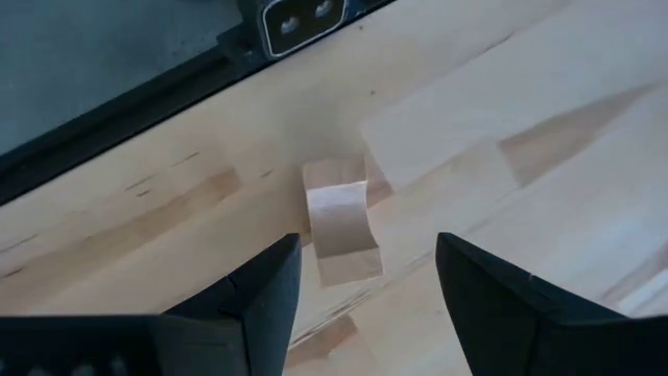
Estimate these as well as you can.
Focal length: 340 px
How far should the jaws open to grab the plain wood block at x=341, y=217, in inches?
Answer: Around 1.1 in, I'd say.
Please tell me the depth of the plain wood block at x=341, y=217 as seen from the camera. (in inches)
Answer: Maybe 6.7 in.
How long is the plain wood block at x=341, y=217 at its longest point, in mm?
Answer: Looks like 58 mm.
